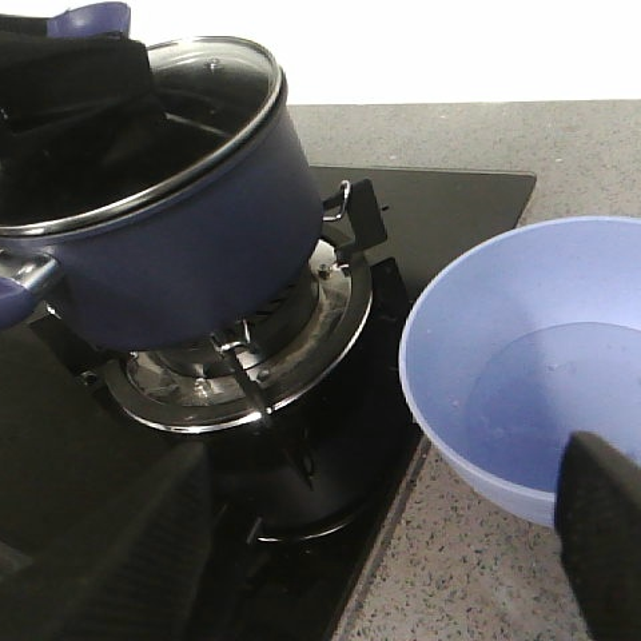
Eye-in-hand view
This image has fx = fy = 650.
Would moving the gripper 13 inches in its pointing direction leave it still before the periwinkle bowl near (598, 362)? Return JSON.
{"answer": false}
Looking at the image, is the periwinkle bowl near (598, 362) situated on the gripper's left or right? Return JSON.
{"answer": "right"}
